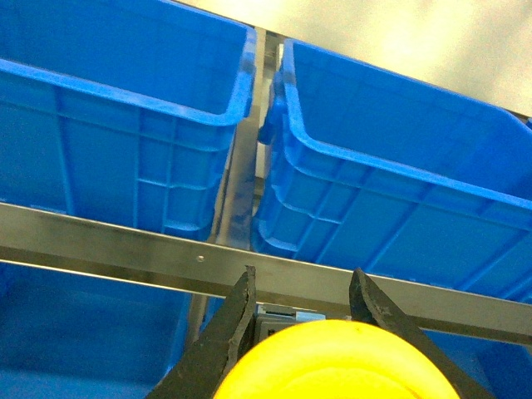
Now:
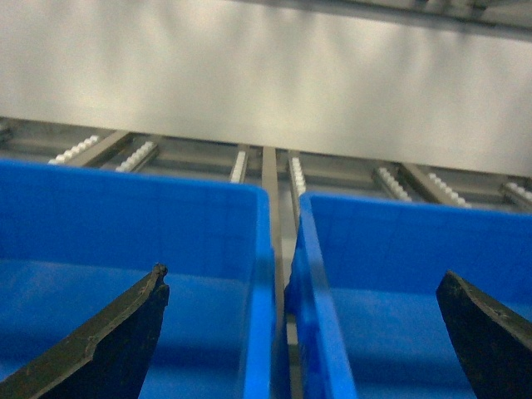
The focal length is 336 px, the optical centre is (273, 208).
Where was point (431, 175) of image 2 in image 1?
hidden
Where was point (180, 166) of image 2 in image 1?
hidden
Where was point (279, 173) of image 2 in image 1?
[264, 54]
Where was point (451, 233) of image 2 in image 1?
[401, 99]
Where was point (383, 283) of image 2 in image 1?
[340, 137]
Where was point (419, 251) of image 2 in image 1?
[373, 112]
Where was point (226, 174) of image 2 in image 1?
hidden
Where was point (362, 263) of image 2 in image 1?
[327, 115]
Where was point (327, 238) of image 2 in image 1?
[302, 87]
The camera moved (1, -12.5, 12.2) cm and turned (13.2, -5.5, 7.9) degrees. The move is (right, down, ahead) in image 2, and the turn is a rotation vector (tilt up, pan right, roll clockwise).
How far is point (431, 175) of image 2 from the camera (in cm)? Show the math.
In image 1: hidden, so can't triangulate
Depth ~ 104.4 cm
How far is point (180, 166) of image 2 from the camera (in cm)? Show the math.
In image 1: hidden, so can't triangulate
Depth ~ 105.8 cm
